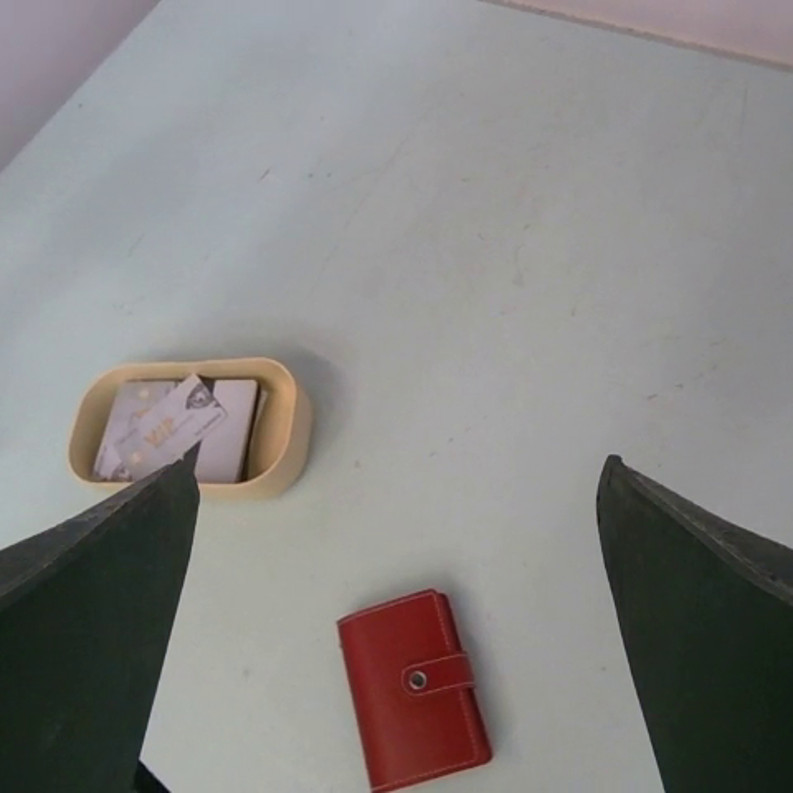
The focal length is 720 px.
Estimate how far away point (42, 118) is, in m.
0.857
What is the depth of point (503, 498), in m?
0.486
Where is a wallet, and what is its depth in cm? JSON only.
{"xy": [423, 736], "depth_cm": 41.2}
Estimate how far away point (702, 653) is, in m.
0.097
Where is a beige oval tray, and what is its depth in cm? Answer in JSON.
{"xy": [276, 455], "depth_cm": 53.4}
